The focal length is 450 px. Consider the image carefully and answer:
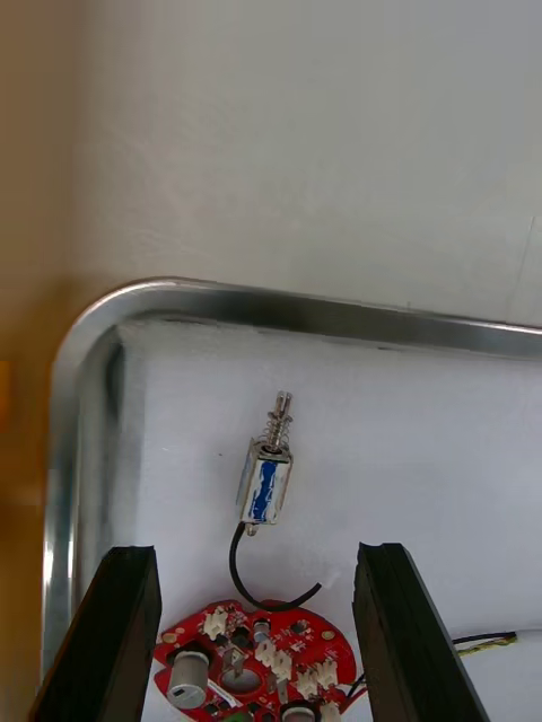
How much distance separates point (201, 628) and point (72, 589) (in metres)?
0.060

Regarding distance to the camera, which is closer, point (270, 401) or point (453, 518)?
point (270, 401)

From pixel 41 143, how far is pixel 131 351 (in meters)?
0.077

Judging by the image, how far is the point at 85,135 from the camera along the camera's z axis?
0.149 metres

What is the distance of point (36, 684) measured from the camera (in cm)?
19.5

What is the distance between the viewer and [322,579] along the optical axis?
0.202 meters

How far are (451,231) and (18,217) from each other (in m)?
0.159

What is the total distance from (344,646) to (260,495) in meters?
0.088

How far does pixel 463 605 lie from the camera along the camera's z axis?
21.5cm

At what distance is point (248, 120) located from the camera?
15.4 cm

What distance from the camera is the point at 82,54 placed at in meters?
0.143

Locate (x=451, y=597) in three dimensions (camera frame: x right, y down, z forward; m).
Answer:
(0.093, 0.120, 0.213)

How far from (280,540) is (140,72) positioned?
0.620 ft

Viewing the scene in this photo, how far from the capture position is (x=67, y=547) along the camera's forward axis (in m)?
0.158

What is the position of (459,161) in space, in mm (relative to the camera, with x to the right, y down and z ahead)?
(75, -71, 166)

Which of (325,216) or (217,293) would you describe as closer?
(217,293)

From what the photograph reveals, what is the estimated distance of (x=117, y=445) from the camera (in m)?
0.174

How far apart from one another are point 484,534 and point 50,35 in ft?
0.862

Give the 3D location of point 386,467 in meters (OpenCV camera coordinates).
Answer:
(0.055, 0.051, 0.191)

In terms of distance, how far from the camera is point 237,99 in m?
0.152

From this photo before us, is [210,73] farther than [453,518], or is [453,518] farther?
[453,518]
